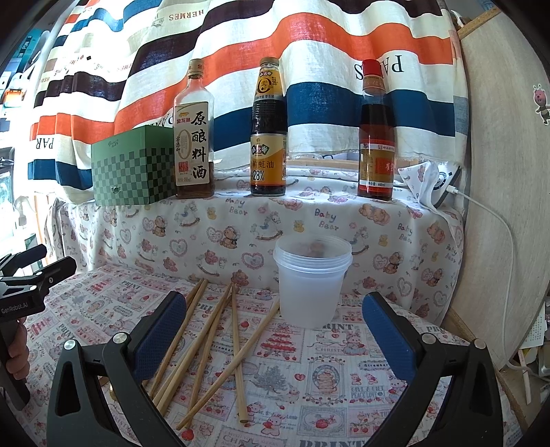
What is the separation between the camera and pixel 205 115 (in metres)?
0.291

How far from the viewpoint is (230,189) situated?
1.323 ft

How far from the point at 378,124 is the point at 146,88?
467mm

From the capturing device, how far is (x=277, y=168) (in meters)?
0.322

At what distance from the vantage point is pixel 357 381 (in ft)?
0.536

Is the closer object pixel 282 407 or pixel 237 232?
pixel 282 407

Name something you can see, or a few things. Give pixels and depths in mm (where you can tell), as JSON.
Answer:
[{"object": "white cable", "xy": [512, 251]}, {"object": "translucent plastic cup", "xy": [310, 285], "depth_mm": 226}]

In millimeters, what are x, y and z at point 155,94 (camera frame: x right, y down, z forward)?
(-264, -302, 336)

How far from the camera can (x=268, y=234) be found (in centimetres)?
31.1

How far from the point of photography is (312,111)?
0.257 meters

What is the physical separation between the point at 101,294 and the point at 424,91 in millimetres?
651

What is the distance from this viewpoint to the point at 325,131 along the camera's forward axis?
0.879 ft

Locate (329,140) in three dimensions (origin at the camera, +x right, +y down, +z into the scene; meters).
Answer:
(0.077, -0.132, 0.276)

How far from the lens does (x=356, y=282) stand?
31.9 cm

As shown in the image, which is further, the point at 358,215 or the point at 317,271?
the point at 358,215

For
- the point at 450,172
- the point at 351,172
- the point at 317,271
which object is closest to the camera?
the point at 317,271

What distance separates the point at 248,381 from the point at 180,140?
0.347 m

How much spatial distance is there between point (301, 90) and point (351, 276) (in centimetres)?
29.3
